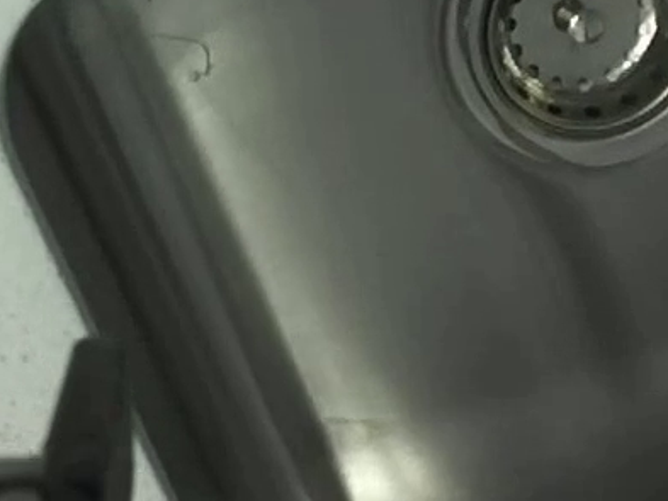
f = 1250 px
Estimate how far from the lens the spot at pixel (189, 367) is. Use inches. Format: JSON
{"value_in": 19.3}
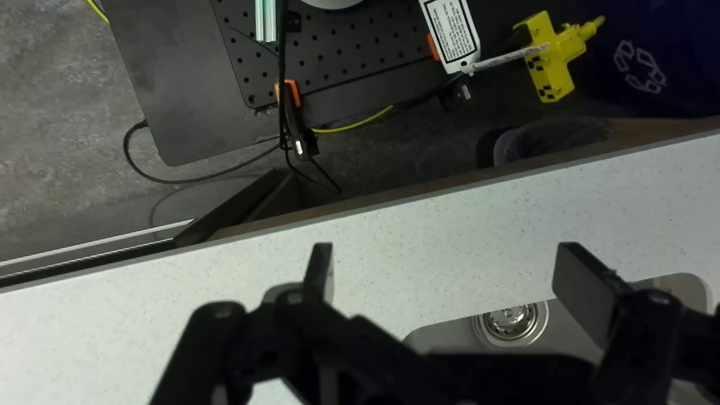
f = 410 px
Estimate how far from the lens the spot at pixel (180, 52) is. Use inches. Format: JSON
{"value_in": 21.5}
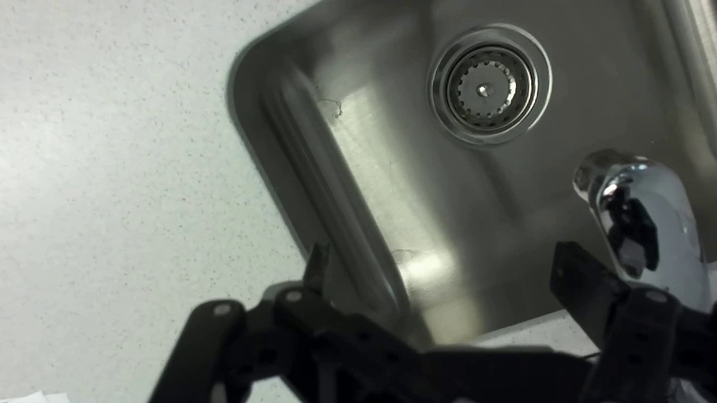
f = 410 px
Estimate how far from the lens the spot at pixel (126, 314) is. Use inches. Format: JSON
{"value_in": 13.9}
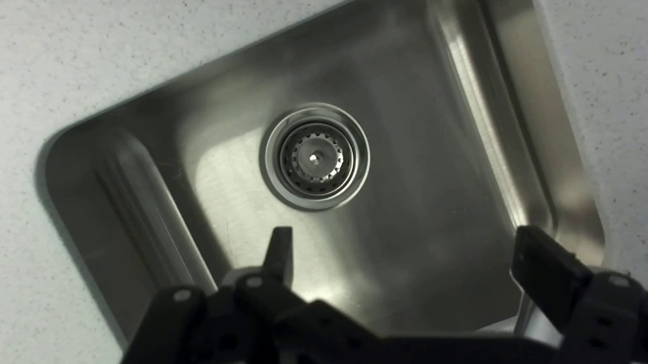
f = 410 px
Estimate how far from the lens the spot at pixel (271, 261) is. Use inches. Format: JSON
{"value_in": 5.1}
